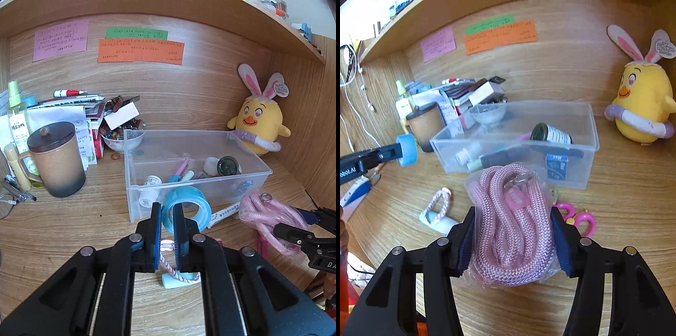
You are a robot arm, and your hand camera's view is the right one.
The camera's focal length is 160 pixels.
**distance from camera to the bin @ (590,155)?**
164 mm

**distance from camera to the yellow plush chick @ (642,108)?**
186 mm

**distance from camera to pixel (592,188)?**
202 mm

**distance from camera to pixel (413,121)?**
323 mm

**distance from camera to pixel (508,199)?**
126 mm

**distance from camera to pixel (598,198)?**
188 mm

